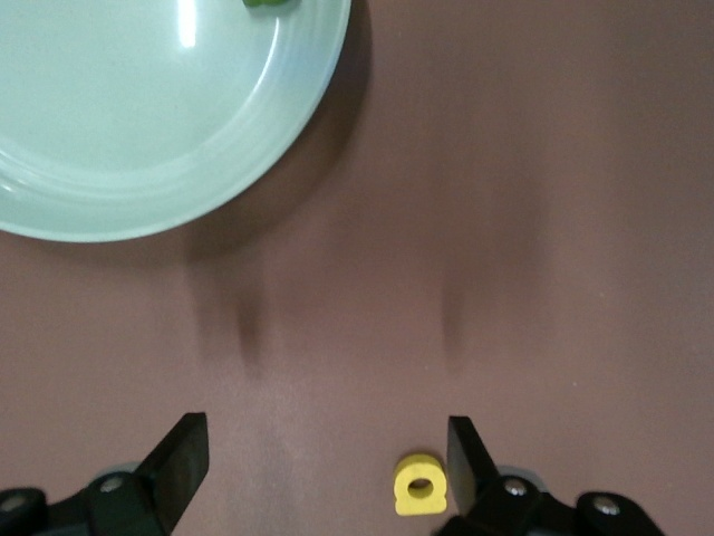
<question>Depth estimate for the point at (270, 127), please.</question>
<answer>169 mm</answer>
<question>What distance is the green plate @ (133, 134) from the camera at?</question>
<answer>176 mm</answer>
